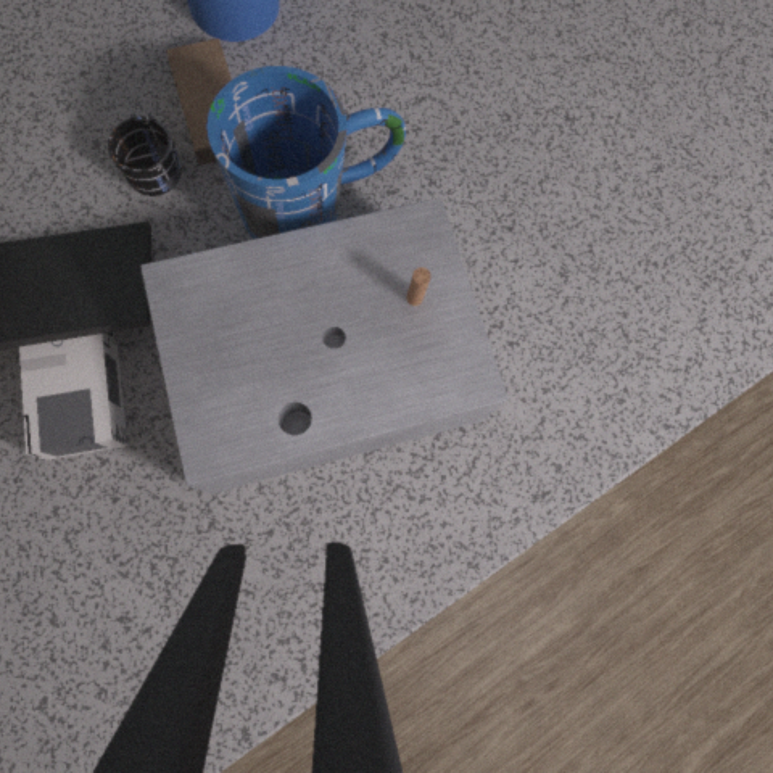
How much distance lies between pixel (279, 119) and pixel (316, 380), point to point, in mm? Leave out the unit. 171
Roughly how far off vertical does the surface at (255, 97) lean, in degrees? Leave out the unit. 3
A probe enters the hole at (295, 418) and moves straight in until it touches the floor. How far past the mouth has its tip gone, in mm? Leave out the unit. 25
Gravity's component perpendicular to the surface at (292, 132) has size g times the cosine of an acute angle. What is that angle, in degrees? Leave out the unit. 87
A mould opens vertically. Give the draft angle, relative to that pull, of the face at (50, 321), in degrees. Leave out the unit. 69
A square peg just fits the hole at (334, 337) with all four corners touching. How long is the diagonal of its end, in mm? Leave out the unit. 13
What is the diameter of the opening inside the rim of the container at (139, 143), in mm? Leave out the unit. 36
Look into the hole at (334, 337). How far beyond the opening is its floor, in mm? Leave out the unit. 14
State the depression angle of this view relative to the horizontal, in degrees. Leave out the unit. 76
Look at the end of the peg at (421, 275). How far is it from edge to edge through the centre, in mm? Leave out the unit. 9
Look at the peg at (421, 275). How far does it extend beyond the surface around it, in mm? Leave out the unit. 30
